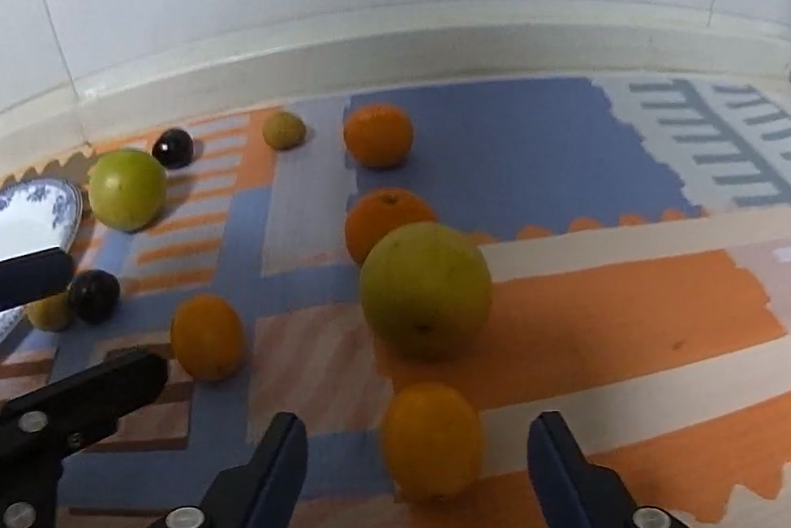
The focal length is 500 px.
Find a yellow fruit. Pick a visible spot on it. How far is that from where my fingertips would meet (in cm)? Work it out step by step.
Where the fingertips would meet: at (421, 426), depth ≈ 12.9 cm
Yellow fruit: at (430, 430), depth ≈ 14.2 cm
Ahead = object depth - fingertip depth = 14.2 - 12.9 = 1.3 cm
Right of the fingertips ≈ 0.3 cm
Down from the fingertips ≈ 0.5 cm
Straight-line distance = √(ahead² + right² + down²) = √(1.3² + 0.3² + 0.5²) = 1.4 cm
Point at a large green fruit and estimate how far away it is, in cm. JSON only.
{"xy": [127, 181], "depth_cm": 23.8}
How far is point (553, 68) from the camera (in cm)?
38.2
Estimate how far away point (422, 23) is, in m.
0.351
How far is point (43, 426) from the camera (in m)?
0.091
